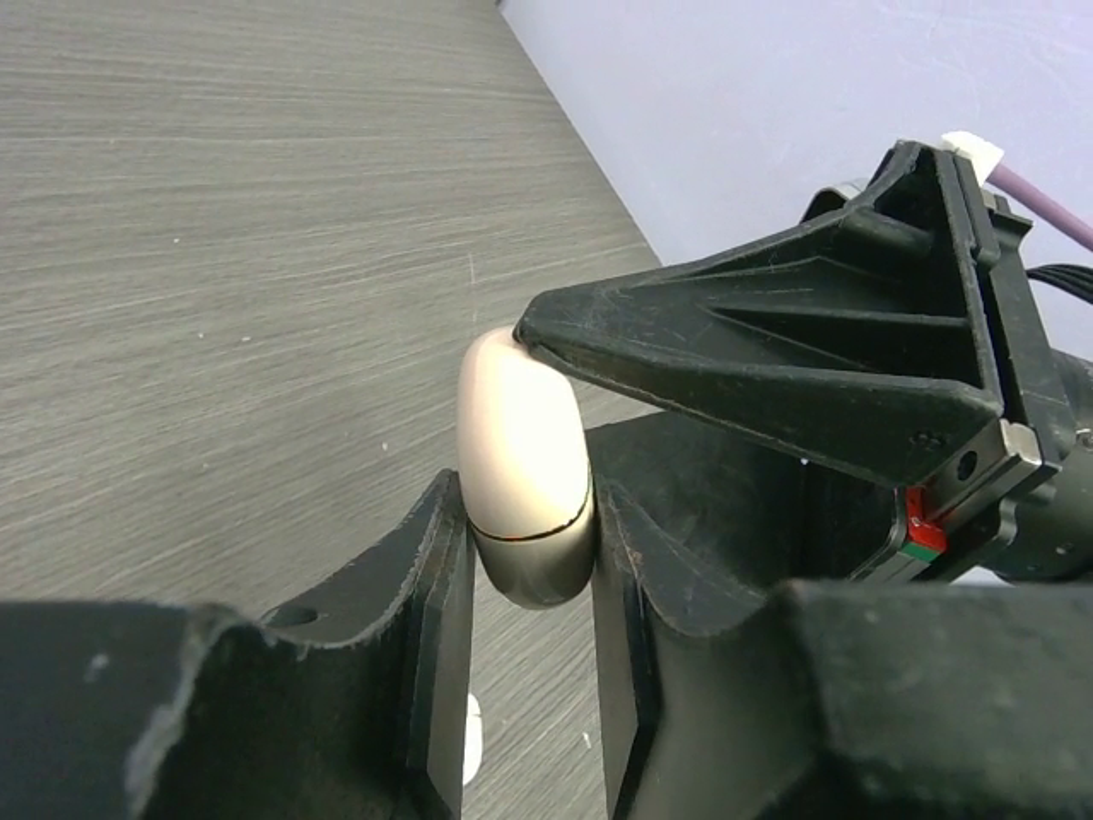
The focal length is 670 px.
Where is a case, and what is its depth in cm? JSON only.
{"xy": [526, 455], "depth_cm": 11.2}
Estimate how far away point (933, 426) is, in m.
0.108
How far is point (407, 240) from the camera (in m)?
0.450
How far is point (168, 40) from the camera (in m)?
0.403
